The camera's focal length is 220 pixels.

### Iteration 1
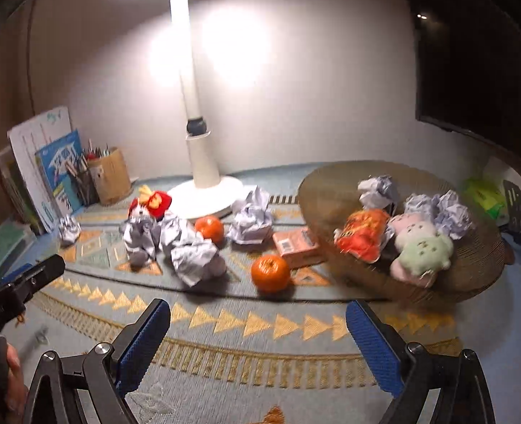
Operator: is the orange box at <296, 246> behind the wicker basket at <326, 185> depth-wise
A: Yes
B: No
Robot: B
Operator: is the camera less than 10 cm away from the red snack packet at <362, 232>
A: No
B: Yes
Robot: A
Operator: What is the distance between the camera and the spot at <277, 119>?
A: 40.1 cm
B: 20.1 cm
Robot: A
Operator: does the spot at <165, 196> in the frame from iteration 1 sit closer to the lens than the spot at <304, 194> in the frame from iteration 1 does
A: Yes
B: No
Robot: B
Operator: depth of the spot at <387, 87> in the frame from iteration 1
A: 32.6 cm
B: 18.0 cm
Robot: A

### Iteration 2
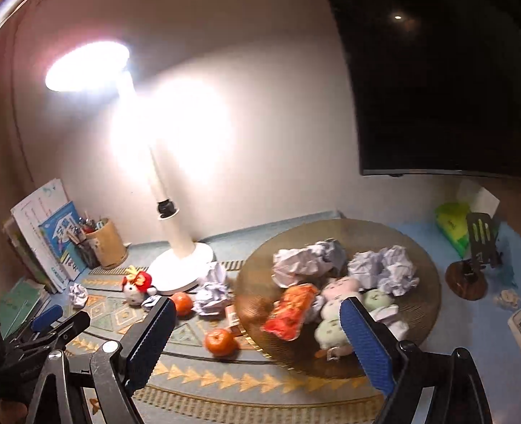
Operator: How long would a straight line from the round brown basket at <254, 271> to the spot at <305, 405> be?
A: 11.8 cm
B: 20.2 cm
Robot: B
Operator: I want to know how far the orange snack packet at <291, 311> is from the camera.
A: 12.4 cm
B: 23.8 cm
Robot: B
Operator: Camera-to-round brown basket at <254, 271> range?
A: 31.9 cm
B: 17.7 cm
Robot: A
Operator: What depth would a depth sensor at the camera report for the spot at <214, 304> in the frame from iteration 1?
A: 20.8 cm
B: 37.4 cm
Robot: A

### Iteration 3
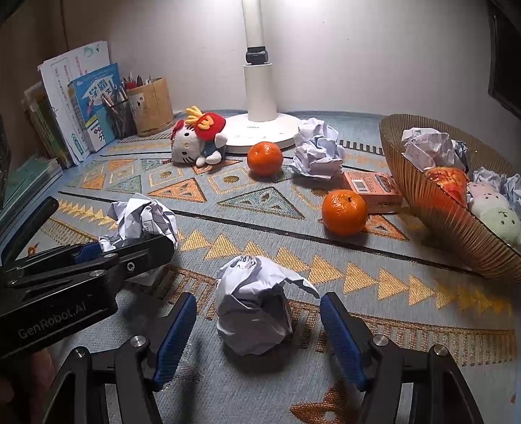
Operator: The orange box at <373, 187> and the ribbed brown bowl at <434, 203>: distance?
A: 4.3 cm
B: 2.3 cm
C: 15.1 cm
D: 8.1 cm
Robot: D
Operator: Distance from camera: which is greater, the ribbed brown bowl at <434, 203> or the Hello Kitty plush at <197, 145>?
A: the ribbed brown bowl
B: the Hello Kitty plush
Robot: B
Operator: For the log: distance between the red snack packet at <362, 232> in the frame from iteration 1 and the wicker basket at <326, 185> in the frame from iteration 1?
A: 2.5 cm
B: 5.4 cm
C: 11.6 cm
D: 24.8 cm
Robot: C
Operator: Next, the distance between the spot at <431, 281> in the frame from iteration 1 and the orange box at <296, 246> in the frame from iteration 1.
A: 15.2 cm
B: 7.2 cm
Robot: A
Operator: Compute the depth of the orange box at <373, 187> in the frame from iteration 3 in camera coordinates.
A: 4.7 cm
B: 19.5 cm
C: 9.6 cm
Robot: B
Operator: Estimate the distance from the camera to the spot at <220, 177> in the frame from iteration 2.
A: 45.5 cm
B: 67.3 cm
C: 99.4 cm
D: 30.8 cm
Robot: A
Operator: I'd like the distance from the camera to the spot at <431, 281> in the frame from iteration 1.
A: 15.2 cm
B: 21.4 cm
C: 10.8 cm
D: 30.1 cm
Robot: A
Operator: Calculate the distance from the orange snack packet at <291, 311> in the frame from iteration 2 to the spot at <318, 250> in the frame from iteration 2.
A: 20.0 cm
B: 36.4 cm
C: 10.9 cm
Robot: C
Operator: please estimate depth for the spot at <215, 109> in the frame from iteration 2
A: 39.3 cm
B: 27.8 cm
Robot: A
